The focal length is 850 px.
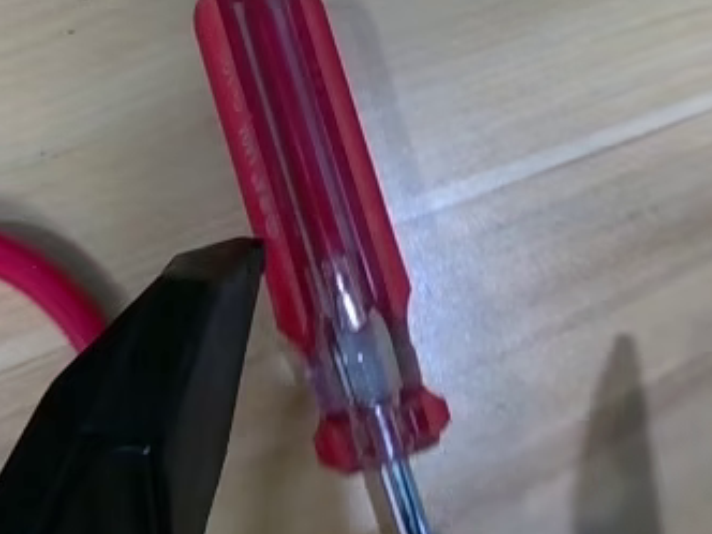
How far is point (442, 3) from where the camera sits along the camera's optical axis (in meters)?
0.166

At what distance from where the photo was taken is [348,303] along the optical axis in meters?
0.131

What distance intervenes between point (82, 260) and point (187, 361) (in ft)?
0.230

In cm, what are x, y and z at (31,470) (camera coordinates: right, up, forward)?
(-2.8, -1.8, 7.8)

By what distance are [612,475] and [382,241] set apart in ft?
0.199

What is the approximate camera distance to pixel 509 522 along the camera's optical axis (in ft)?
0.483

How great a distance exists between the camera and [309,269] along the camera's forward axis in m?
0.132

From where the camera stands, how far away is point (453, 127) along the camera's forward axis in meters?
0.161

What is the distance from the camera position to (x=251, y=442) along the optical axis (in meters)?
0.149

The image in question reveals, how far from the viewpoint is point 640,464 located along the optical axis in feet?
0.491

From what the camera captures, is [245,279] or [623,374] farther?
[623,374]

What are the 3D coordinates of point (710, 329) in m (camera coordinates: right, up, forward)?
(0.067, -0.012, 0.155)

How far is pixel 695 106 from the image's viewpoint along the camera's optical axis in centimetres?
16.4

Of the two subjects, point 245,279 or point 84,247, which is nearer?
point 245,279

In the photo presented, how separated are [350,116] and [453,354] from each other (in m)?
0.047

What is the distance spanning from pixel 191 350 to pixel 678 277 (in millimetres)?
101
